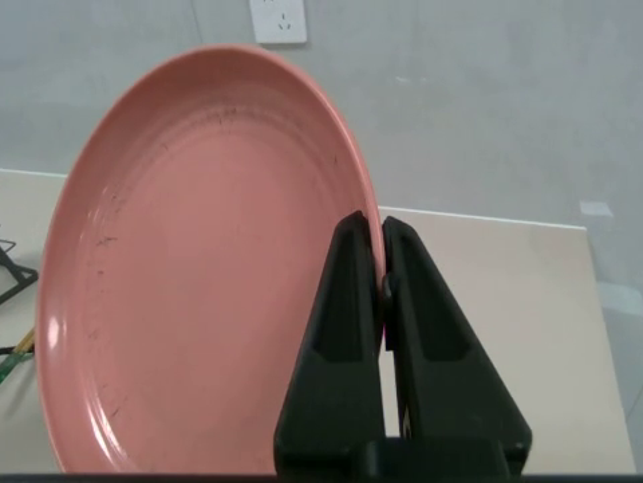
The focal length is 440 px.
The camera sees the point at (588, 417) at a depth of 36.6 centimetres.
For the point at (565, 396) versus the point at (415, 172), closer to the camera is the point at (565, 396).
Judging by eye, the point at (512, 328) is 46.5 centimetres from the camera.
The distance of the point at (415, 172) from the point at (588, 417) is about 43.3 centimetres.
The actual distance between the point at (636, 203) and the point at (178, 70) is close to 65.7 centimetres.
